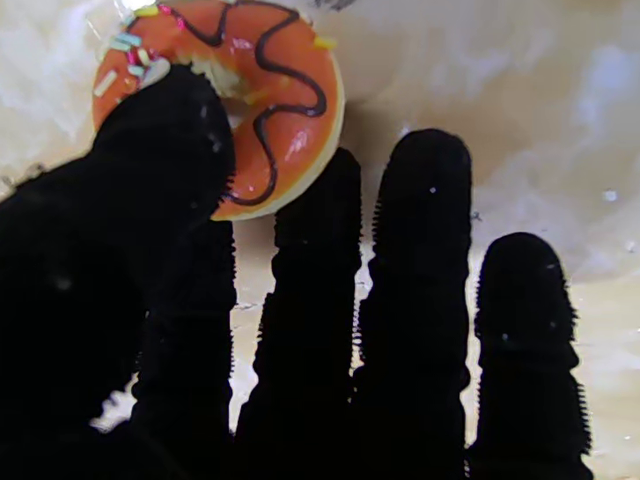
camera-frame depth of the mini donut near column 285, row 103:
0.096 m.
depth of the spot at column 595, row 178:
0.120 m.
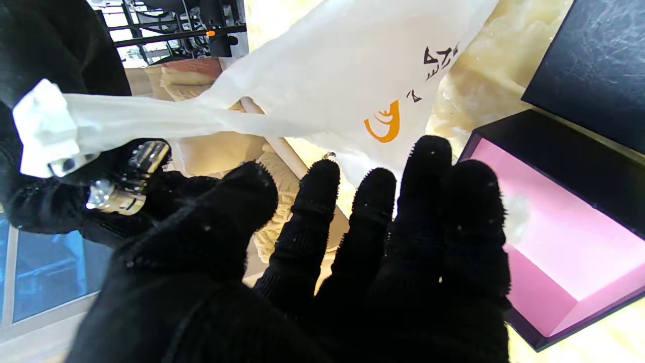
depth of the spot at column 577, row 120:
0.184 m.
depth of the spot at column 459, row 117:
0.287 m.
